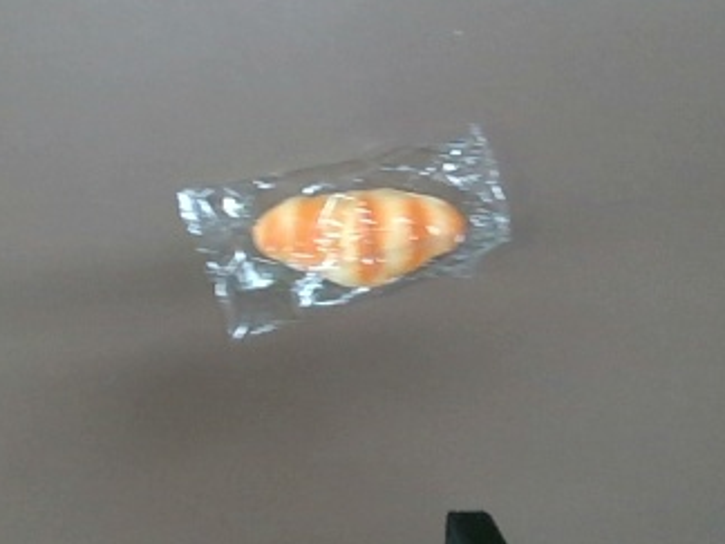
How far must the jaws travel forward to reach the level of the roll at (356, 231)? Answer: Looks like 38.6 cm.
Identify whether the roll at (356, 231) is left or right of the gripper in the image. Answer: Easy: right.
